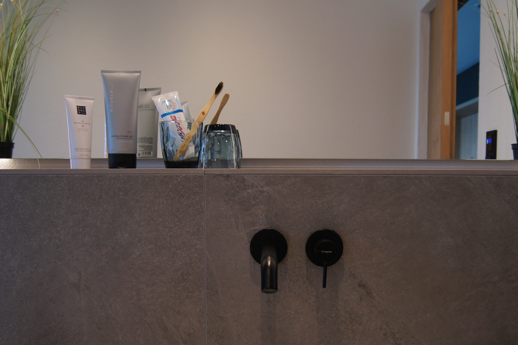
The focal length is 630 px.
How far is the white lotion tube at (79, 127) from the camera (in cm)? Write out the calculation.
Edge pixels: (79, 95), (79, 168)
Physical span ≈ 13.8 cm
Apparent span = 168 - 95 = 73 px
Depth = focal length · physical span / apparent span = 630 · 13.8 / 73 = 119.1 cm
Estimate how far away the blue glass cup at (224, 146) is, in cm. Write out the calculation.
Edge pixels: (221, 124), (221, 168)
Physical span ≈ 8.9 cm
Apparent span = 168 - 124 = 44 px
Depth = focal length · physical span / apparent span = 630 · 8.9 / 44 = 127.4 cm
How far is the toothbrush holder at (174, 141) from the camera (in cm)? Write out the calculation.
Edge pixels: (181, 120), (181, 168)
Physical span ≈ 9.0 cm
Apparent span = 168 - 120 = 48 px
Depth = focal length · physical span / apparent span = 630 · 9.0 / 48 = 118.1 cm
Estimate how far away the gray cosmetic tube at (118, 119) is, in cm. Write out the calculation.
Edge pixels: (121, 71), (121, 168)
Physical span ≈ 18.7 cm
Apparent span = 168 - 71 = 97 px
Depth = focal length · physical span / apparent span = 630 · 18.7 / 97 = 121.5 cm
